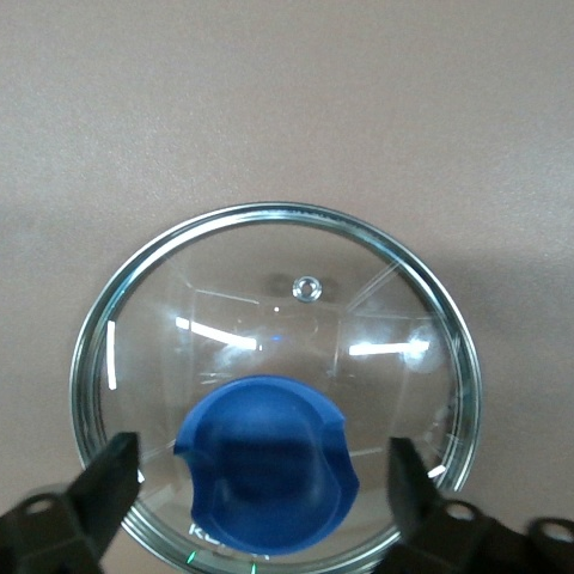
1. Across and up/down, how far is the lid at <295, 295> from where the TCP is pointing? Measure in mm.
Right 11 mm, up 58 mm.
2. Robot self-check: advance 75 mm in gripper direction; still short of the lid at <295, 295>? Return a boolean.
False
